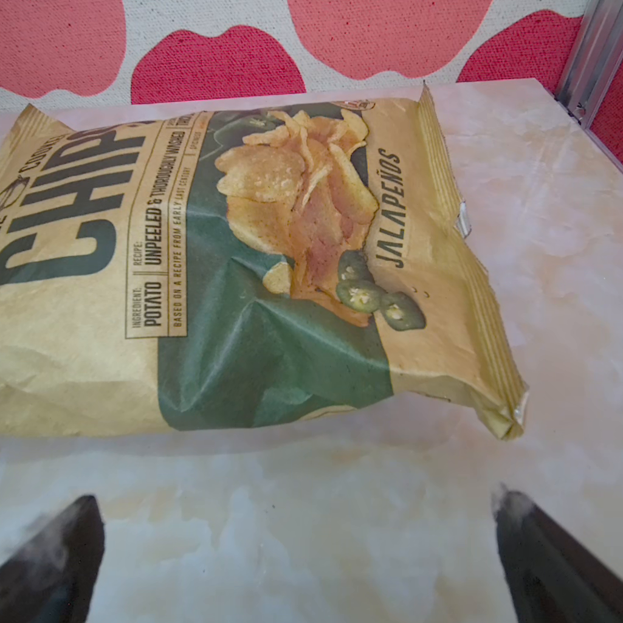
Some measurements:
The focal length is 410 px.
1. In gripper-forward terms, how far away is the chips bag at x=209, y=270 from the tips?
The chips bag at x=209, y=270 is 7.5 cm ahead.
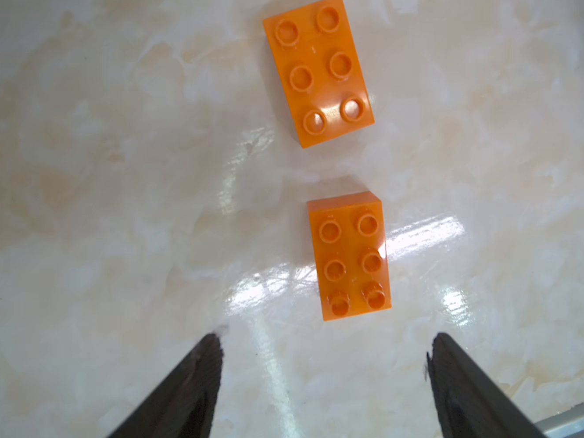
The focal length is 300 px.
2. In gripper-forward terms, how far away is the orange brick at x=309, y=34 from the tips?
The orange brick at x=309, y=34 is 6.2 cm ahead.
